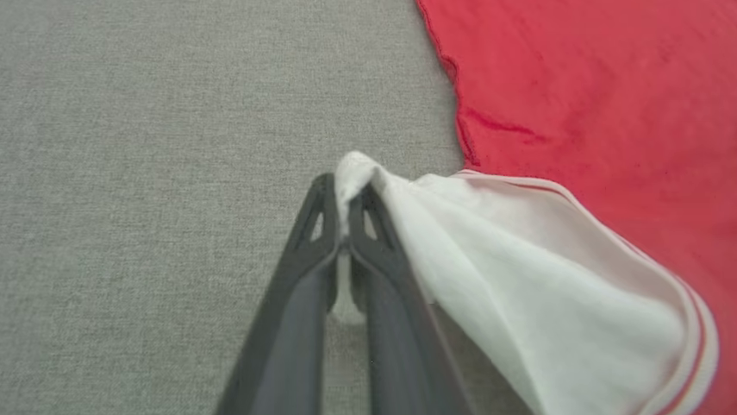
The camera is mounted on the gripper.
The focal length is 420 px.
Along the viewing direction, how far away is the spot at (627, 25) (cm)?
30.6 cm
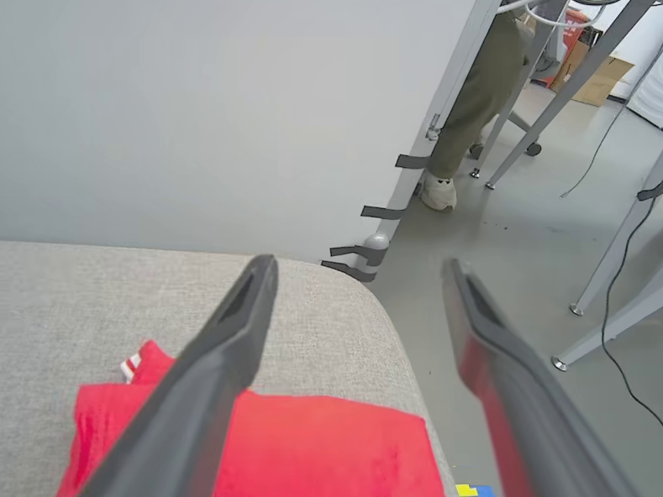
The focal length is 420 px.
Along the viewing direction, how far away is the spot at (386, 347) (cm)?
37.6 cm
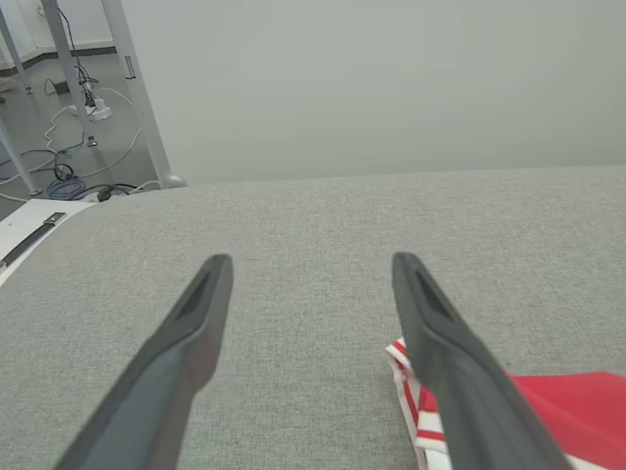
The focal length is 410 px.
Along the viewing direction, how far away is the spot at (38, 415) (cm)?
24.9 cm
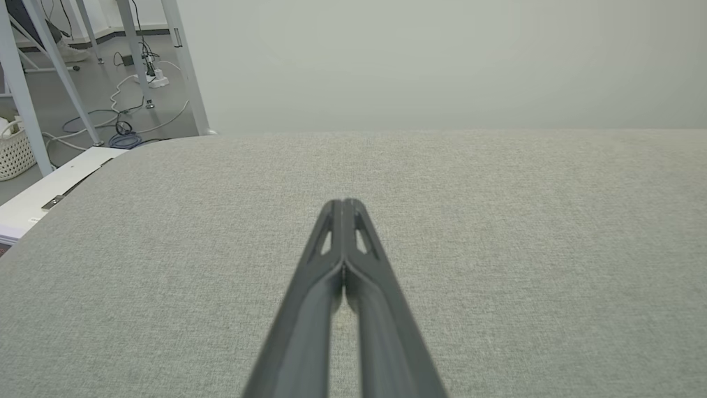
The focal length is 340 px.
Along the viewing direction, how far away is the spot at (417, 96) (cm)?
68.6 cm
